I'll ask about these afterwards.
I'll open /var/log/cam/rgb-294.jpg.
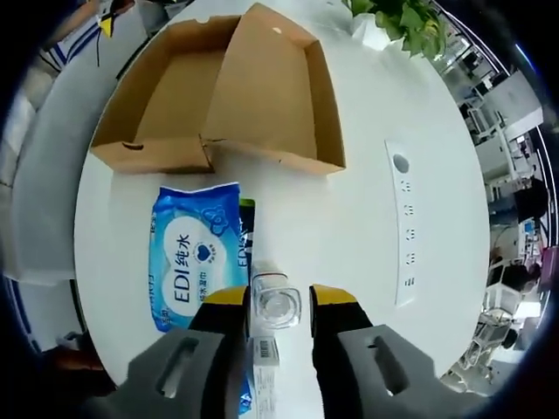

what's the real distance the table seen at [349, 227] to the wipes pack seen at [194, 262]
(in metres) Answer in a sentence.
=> The distance of the table seen at [349, 227] from the wipes pack seen at [194, 262] is about 0.199 m.
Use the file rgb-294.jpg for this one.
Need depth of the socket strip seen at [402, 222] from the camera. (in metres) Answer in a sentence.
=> The range from the camera to the socket strip seen at [402, 222] is 0.255 m.
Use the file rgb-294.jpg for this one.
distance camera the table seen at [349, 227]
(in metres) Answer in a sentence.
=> Measured from the camera, the table seen at [349, 227] is 0.239 m away.
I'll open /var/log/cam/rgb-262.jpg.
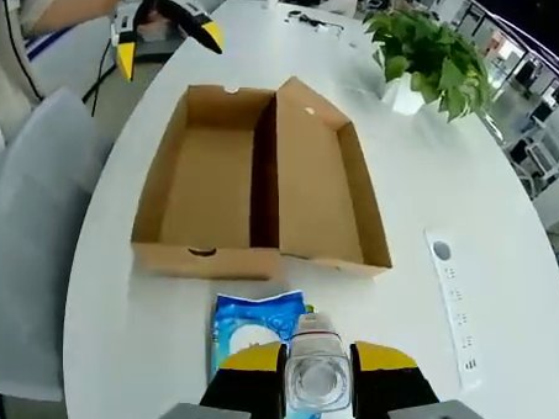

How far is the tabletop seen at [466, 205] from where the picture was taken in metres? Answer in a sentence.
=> The tabletop seen at [466, 205] lies at roughly 0.476 m from the camera.
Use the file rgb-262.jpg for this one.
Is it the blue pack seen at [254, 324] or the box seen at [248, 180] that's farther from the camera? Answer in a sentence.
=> Between the box seen at [248, 180] and the blue pack seen at [254, 324], the one that lies farther from the camera is the box.
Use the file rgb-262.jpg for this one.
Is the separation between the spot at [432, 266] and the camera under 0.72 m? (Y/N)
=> Y
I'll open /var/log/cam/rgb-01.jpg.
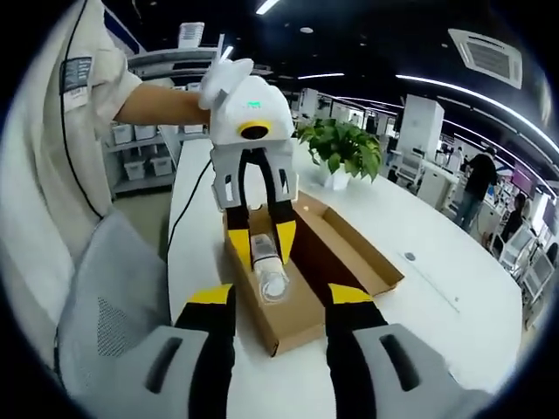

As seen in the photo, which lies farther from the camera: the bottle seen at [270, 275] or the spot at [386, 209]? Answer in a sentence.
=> Depth comparison of the bottle seen at [270, 275] and the spot at [386, 209]: the farther is the spot at [386, 209].
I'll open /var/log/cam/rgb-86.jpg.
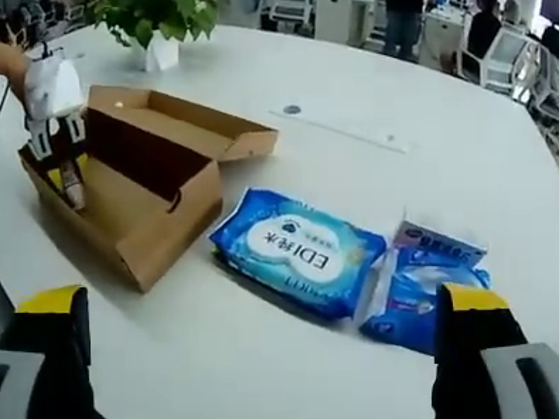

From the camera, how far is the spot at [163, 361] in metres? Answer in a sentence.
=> From where the picture was taken, the spot at [163, 361] is about 0.253 m away.
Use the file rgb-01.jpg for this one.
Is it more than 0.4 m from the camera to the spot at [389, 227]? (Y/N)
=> Y
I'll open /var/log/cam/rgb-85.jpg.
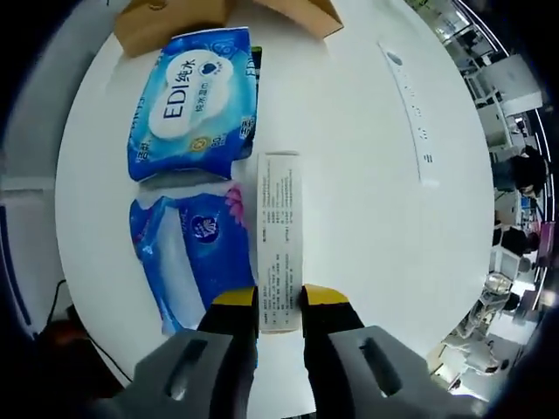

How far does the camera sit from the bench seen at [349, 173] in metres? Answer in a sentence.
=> The camera is separated from the bench seen at [349, 173] by 0.187 m.
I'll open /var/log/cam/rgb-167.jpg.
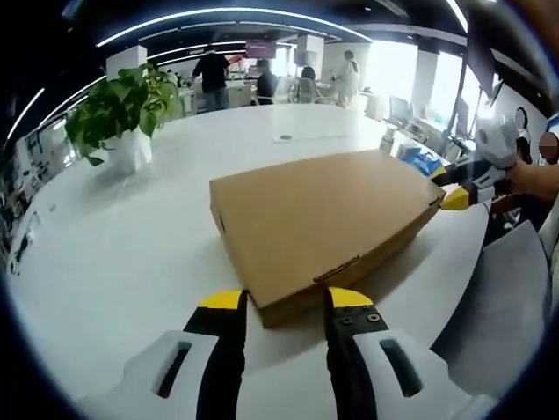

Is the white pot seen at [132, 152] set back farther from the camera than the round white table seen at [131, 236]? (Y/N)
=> Y
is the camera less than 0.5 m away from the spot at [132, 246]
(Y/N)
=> Y
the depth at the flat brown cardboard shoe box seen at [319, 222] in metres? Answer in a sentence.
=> Looking through the camera, the flat brown cardboard shoe box seen at [319, 222] is about 0.145 m away.
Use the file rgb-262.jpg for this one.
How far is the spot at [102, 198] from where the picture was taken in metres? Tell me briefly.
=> The depth at the spot at [102, 198] is 0.344 m.
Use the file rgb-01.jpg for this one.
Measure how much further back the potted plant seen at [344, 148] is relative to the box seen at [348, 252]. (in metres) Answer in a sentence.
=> The potted plant seen at [344, 148] is farther from the camera than the box seen at [348, 252] by 0.231 m.
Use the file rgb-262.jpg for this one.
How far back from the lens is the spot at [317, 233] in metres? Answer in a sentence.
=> Seen from the camera, the spot at [317, 233] lies at a depth of 0.303 m.
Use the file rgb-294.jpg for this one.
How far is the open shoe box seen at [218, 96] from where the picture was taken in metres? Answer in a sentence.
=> The estimated depth of the open shoe box seen at [218, 96] from the camera is 0.151 m.
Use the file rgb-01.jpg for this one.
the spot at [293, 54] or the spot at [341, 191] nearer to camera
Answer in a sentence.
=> Of the spot at [293, 54] and the spot at [341, 191], the lower depth value goes to the spot at [341, 191].
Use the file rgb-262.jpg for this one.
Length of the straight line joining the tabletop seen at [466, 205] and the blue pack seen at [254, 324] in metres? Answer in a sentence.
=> The 3D distance between the tabletop seen at [466, 205] and the blue pack seen at [254, 324] comes to 0.518 m.
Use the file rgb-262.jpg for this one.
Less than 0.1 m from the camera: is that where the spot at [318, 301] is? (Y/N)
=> N
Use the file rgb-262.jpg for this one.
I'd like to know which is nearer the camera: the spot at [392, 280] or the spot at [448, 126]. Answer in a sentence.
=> In the comparison between the spot at [392, 280] and the spot at [448, 126], the closer to the camera is the spot at [392, 280].
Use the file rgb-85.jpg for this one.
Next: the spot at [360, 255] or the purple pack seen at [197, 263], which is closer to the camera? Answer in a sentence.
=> Of the spot at [360, 255] and the purple pack seen at [197, 263], nearest the camera position is the purple pack seen at [197, 263].
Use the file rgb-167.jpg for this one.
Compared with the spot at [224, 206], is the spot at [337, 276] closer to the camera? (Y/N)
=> Y
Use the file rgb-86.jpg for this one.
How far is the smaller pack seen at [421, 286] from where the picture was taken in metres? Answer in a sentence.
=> From where the picture was taken, the smaller pack seen at [421, 286] is about 0.264 m away.
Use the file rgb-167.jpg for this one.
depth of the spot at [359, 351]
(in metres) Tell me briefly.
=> The spot at [359, 351] sits 0.047 m from the camera.
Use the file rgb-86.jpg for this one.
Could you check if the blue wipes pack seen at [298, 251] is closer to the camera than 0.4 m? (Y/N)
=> Y
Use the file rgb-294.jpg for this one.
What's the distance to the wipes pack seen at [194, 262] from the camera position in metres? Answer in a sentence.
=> In camera coordinates, the wipes pack seen at [194, 262] has a depth of 0.170 m.
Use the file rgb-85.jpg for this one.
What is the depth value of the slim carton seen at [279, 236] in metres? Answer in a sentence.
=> Relative to the camera, the slim carton seen at [279, 236] sits at a depth of 0.106 m.
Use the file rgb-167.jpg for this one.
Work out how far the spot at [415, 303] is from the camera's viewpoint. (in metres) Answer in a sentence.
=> The camera is separated from the spot at [415, 303] by 0.172 m.
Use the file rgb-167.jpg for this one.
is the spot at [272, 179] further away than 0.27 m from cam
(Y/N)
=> N
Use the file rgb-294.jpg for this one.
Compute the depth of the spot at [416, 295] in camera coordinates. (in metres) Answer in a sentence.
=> The distance between the lens and the spot at [416, 295] is 0.239 m.
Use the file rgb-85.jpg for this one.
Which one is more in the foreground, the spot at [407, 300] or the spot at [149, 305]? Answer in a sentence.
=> Looking at the spot at [407, 300] and the spot at [149, 305], the camera sits closer to the spot at [149, 305].
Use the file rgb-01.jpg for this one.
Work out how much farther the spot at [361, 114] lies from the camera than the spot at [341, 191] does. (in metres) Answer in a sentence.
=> Measured from the camera, the spot at [361, 114] sits behind the spot at [341, 191] by 4.458 m.
